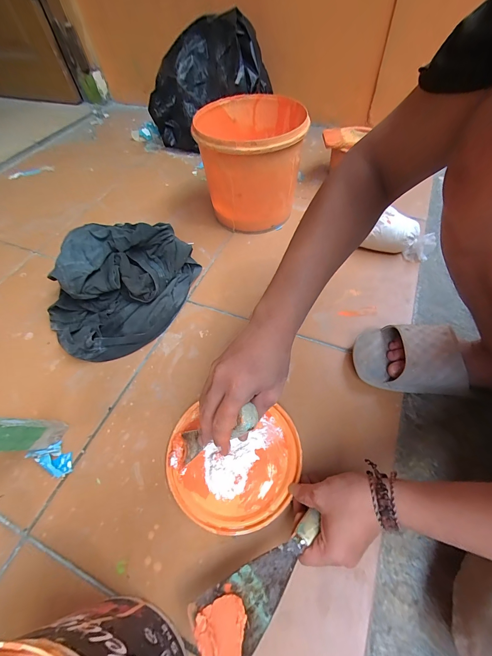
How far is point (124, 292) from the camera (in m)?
0.483
